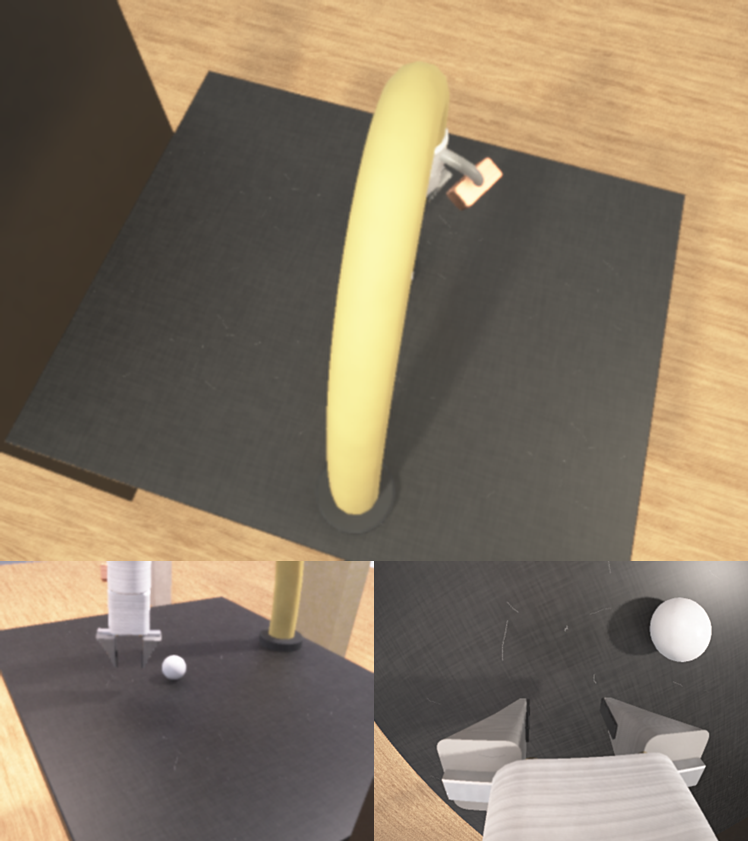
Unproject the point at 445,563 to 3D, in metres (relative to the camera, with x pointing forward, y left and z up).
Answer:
(0.126, 0.072, 0.086)

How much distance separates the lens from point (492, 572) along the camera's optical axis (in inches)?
5.19

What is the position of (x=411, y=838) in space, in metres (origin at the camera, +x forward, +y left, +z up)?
(1.767, 1.352, -1.325)

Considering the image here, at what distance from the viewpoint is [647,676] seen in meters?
0.17

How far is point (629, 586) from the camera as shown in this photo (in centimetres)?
14.2

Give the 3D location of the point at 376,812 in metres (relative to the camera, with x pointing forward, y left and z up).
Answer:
(1.593, 1.595, -1.038)

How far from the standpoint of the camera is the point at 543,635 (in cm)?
15.4

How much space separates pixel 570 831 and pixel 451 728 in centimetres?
16.4

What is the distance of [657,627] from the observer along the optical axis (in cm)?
13.1

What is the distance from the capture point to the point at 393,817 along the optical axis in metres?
1.61

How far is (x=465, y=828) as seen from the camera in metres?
1.64

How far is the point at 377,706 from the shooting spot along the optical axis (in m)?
0.17

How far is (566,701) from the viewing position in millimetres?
178
